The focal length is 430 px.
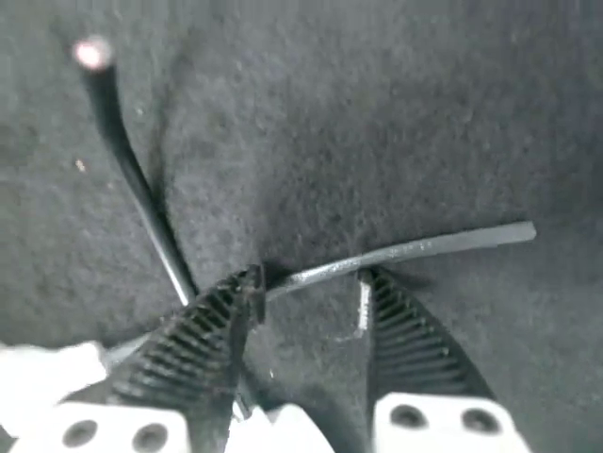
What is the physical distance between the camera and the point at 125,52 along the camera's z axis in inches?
3.97

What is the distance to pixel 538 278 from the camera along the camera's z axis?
11.3 centimetres

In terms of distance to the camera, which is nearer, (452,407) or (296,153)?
(452,407)

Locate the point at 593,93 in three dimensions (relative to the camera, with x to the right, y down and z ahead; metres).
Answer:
(0.066, -0.028, 0.095)

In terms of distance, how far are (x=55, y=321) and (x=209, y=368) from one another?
72 millimetres

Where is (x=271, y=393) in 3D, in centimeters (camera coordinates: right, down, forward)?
(-0.8, 5.5, 13.7)

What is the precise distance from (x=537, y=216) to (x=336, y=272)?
5.2 centimetres

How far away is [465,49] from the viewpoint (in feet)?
0.307

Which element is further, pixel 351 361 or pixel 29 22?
pixel 351 361

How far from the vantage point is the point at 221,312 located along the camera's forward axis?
4.13 inches

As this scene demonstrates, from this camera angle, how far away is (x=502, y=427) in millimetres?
73

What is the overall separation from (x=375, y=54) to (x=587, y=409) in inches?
4.75

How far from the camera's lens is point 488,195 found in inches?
4.16

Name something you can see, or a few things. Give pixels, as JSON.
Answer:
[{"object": "black cable", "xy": [414, 247]}]

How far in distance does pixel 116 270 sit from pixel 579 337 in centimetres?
13.2

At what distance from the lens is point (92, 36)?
0.328 ft

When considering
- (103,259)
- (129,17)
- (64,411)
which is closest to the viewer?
(64,411)

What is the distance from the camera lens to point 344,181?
10.8 centimetres
